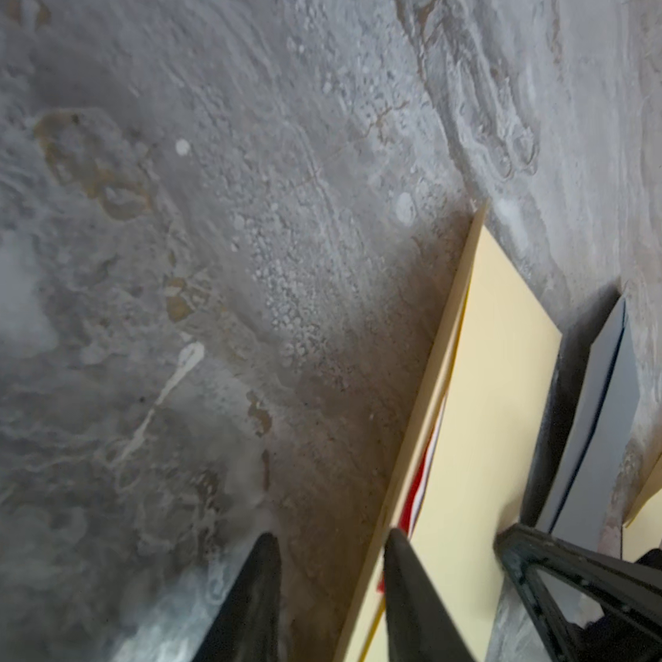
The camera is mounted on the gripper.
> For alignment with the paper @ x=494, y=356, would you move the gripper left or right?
Right
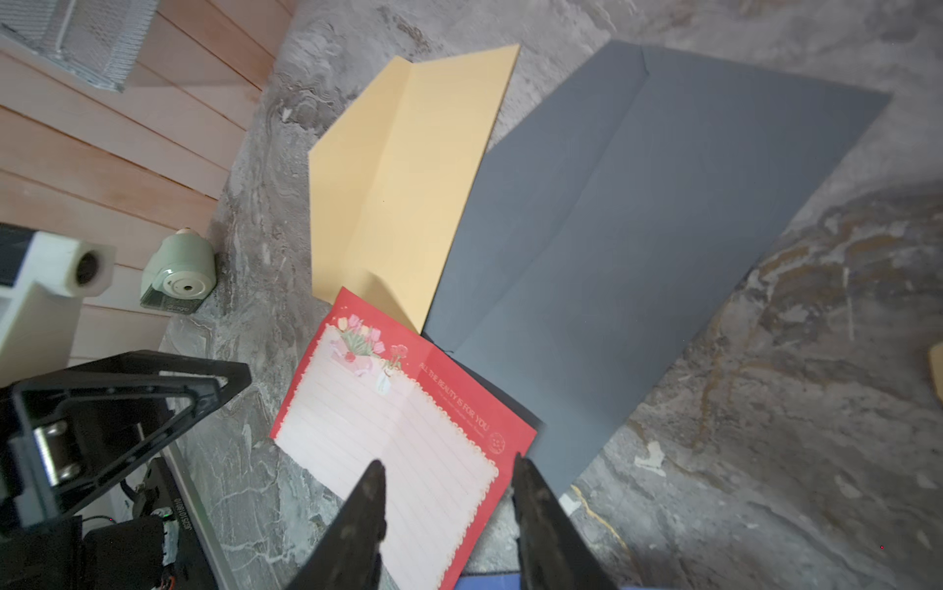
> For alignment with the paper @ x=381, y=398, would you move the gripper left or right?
Left
